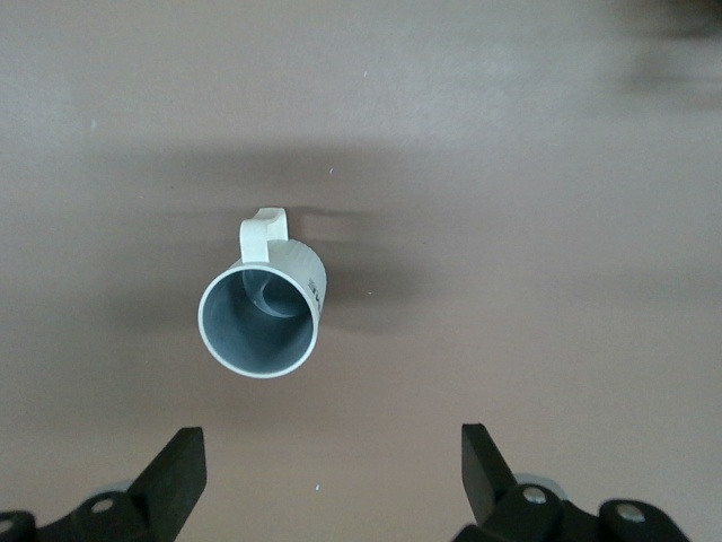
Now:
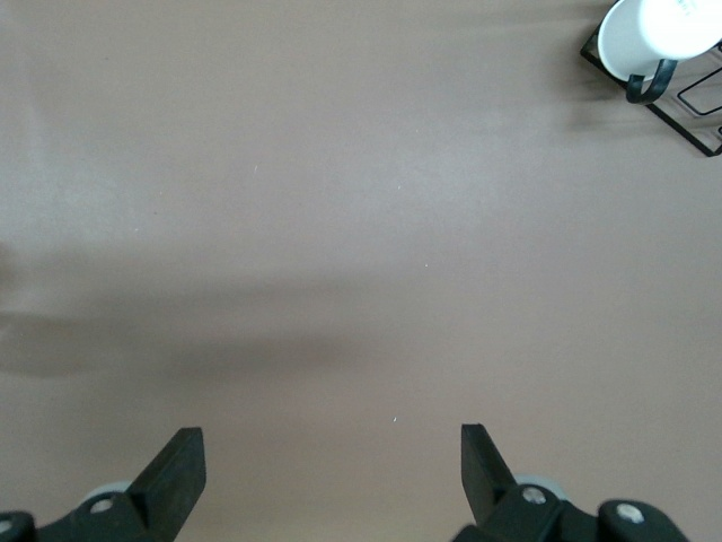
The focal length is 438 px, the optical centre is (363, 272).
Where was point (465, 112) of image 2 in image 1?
[453, 47]
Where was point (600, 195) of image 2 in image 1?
[655, 203]
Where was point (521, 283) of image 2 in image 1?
[513, 324]
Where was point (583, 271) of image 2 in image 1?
[608, 313]
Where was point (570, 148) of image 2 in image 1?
[620, 122]
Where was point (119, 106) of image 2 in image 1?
out of view
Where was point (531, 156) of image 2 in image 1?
[555, 131]
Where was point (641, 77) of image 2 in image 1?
out of view
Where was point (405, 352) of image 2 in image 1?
[338, 404]
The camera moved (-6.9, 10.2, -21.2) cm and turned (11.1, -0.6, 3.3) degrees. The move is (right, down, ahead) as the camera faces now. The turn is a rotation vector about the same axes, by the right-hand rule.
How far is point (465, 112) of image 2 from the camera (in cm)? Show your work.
In image 1: (453, 47)
Lens distortion: small
Without the rotation = (453, 47) rotated by (-11.1, 0.6, -3.3) degrees = (441, 141)
Parallax in y = 141 − 112 = 29 px
Pixels from centre = 141 − 272 = -131 px
Depth = (focal length × move down − pixels from centre × move ahead) ÷ parallax = (438 × 10.2 − (-131) × (-21.2)) ÷ 29 = (4467.6 − 2777.2) ÷ 29 = 1690.4 ÷ 29 = 58.3 cm
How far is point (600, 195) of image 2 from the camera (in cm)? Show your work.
In image 1: (655, 203)
Lens distortion: small
Without the rotation = (655, 203) rotated by (-11.1, 0.6, -3.3) degrees = (655, 272)
Parallax in y = 272 − 195 = 77 px
Pixels from centre = 272 − 272 = 0 px
Depth = (focal length × move down − pixels from centre × move ahead) ÷ parallax = (438 × 10.2 − 0 × (-21.2)) ÷ 77 = (4467.6 − 0) ÷ 77 = 4467.6 ÷ 77 = 58.0 cm
